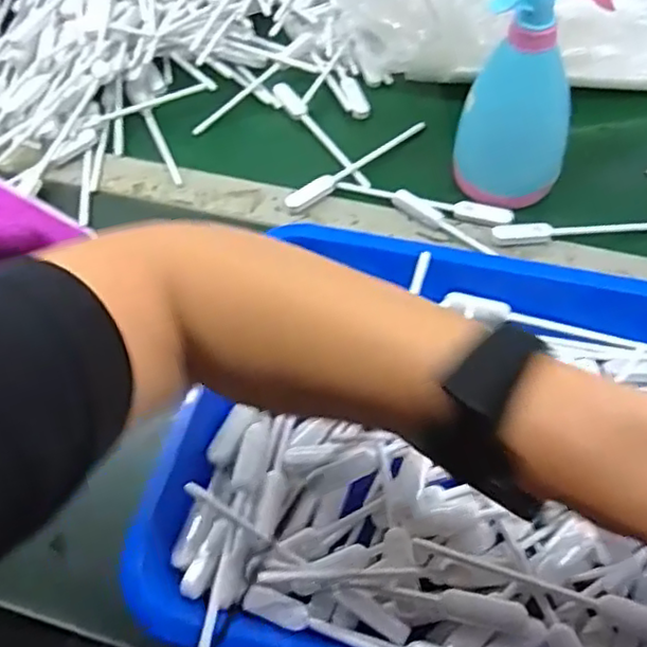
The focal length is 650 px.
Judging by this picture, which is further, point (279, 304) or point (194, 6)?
point (194, 6)

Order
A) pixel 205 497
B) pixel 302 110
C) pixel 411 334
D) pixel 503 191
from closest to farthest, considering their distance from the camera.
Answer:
pixel 411 334 < pixel 205 497 < pixel 503 191 < pixel 302 110

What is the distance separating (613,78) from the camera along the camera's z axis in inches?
20.79

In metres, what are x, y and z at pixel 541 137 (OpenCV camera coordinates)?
(0.166, -0.142, 0.479)

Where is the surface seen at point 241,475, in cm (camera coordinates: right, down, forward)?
(-4.9, 9.2, 40.8)

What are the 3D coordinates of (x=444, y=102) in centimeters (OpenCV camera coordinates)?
(10.7, -19.6, 56.1)

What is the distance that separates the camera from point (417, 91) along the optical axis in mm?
574

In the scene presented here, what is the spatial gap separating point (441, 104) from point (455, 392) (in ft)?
1.279

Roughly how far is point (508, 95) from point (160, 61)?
13.34 inches

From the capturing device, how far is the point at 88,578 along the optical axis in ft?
1.368

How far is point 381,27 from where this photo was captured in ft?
1.829

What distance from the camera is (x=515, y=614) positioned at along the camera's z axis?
34.5 centimetres

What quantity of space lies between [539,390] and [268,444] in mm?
216

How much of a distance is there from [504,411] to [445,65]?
15.11 inches

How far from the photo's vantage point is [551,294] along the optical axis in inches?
17.41

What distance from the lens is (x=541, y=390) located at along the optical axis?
244 mm

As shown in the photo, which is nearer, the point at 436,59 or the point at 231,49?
the point at 436,59

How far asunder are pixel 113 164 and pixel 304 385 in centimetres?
38.0

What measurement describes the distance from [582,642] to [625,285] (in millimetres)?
215

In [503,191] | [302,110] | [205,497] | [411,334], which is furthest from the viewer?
[302,110]

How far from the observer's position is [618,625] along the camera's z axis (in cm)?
34.8

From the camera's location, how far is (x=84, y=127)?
0.567 meters

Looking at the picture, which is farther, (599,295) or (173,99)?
(173,99)
